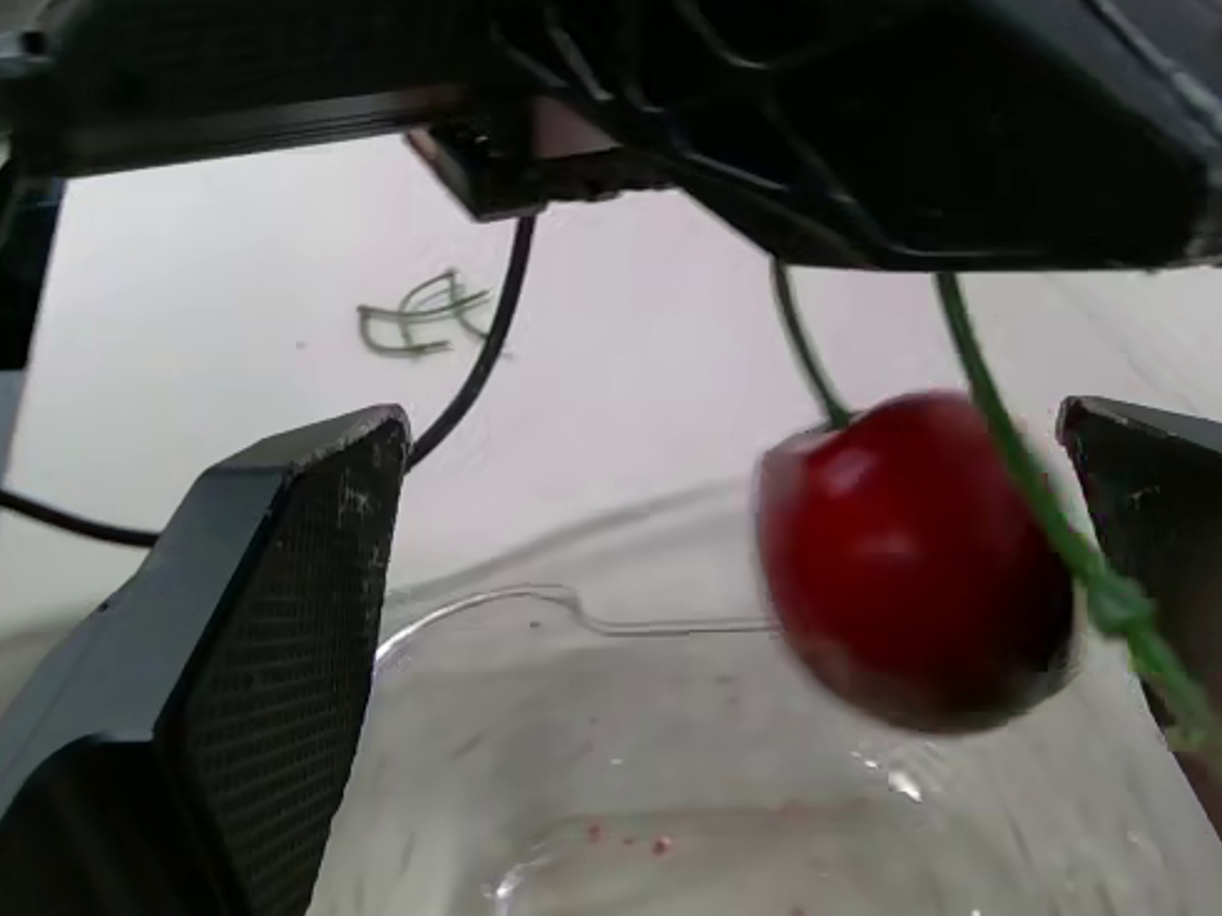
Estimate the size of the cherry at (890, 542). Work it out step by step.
Physical size ≈ 2.5 cm
Edge pixels: (830, 434), (987, 716)
Size in pixels = √((987 − 830)² + (716 − 434)²) = 323 px
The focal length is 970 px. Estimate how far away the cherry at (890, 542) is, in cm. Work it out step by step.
Distance from the camera = focal length × physical size / size in pixels = 970 × 2.5 / 323 = 7.5 cm
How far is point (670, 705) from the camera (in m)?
0.263
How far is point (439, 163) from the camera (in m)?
0.113
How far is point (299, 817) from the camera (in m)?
0.069
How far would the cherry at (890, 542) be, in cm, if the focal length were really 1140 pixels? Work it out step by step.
Distance from the camera = focal length × physical size / size in pixels = 1140 × 2.5 / 323 = 8.8 cm
